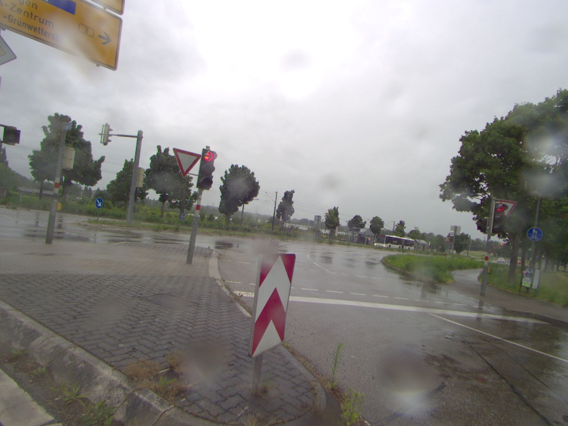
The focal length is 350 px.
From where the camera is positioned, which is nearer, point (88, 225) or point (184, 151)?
point (184, 151)

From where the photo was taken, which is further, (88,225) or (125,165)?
(125,165)

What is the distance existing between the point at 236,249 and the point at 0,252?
10378 mm

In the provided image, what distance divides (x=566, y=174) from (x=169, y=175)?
127 feet

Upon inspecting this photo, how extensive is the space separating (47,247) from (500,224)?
14.9 metres

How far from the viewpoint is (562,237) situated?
29.8 metres

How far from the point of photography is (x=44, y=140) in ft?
124

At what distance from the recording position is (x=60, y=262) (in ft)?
25.7

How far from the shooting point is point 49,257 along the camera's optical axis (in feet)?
26.8

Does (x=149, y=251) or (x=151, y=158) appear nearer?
(x=149, y=251)

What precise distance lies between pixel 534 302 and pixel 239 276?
1153 centimetres

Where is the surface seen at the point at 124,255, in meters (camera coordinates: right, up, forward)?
(-4.49, -1.17, 10.01)

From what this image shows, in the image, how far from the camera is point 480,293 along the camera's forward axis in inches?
534

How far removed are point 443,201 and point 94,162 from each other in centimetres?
3635

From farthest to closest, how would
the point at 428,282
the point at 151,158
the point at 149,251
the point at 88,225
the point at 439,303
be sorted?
the point at 151,158, the point at 88,225, the point at 428,282, the point at 149,251, the point at 439,303

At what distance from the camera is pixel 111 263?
328 inches

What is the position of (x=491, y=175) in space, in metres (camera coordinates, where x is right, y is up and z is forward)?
(10.01, 1.73, 16.67)

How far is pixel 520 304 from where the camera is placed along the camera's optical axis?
464 inches

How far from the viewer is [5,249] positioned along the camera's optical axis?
8.42 m

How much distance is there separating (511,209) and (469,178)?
566 cm

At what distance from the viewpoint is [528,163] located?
15594mm

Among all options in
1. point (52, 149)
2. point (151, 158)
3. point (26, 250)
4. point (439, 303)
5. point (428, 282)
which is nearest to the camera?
point (26, 250)

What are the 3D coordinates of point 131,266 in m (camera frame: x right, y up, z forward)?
(-3.68, -1.25, 8.58)
